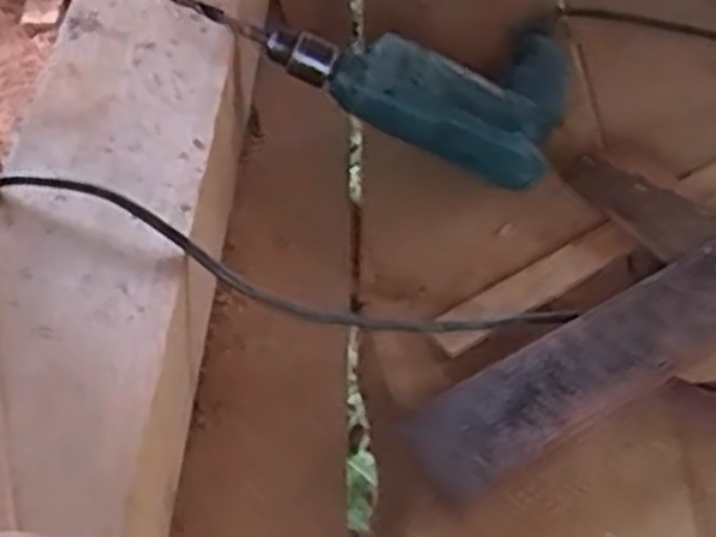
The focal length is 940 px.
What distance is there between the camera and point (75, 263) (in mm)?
523

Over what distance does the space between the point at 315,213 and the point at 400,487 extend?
0.820 ft

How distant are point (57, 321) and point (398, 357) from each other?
0.684 feet

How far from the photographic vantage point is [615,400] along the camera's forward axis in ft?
1.79

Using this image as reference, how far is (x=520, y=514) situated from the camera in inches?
20.40

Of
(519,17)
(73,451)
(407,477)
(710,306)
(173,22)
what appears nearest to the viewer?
(73,451)

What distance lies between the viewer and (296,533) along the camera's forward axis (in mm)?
506

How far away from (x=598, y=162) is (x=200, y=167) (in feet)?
1.03

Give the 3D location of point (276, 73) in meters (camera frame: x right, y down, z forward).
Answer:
(-0.064, -0.155, 0.754)

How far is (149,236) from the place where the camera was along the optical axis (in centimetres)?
53.4

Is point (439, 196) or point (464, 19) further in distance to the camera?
point (464, 19)

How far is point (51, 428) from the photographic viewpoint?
45.4cm

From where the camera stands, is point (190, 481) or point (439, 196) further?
point (439, 196)

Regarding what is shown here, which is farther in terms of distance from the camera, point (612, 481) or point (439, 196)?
point (439, 196)

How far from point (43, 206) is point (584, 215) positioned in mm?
370

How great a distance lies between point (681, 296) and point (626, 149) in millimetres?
167

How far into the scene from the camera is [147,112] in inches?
24.42

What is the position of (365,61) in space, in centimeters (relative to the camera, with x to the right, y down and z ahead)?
(0.6, -14.6, 66.7)

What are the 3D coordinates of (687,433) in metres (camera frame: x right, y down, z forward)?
(0.195, 0.097, 0.543)

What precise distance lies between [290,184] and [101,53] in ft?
0.54

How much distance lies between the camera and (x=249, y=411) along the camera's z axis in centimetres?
56.6

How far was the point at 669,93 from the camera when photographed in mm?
806

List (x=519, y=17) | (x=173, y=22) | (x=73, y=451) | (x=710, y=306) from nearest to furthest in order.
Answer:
1. (x=73, y=451)
2. (x=710, y=306)
3. (x=173, y=22)
4. (x=519, y=17)
